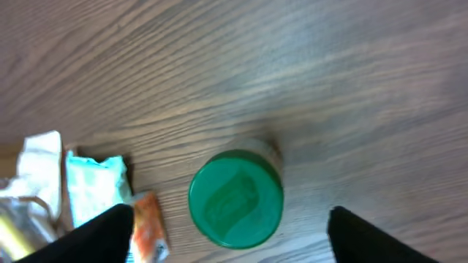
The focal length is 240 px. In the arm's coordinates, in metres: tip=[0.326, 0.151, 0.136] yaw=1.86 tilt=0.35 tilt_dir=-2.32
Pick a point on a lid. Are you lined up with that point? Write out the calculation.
Lid: at (235, 199)
Going straight down, the gripper lands at: (245, 183)
Gap right in the picture ≈ -0.005 m
Gap up in the picture ≈ -0.009 m
Picture right, in the arm's axes = (cos(yaw), sin(yaw)) = (cos(1.86), sin(1.86)) = (-0.285, 0.958)
Picture up, in the arm's axes = (-sin(yaw), cos(yaw)) = (-0.958, -0.285)
Move = gap right * picture right + gap up * picture up = -0.005 * (-0.285, 0.958) + (-0.009) * (-0.958, -0.285) = (0.010, -0.002) m
Goal = tip + move = (0.326, 0.151) + (0.010, -0.002) = (0.336, 0.149) m
Distance to move = sqrt(0.010^2 + (-0.002)^2) = 0.010 m
Lined up (within 0.02 m)? 0.010 < 0.02, so yes
